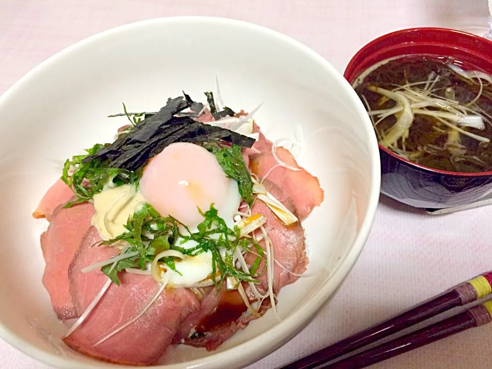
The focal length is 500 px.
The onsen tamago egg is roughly 4.8 centimeters across.
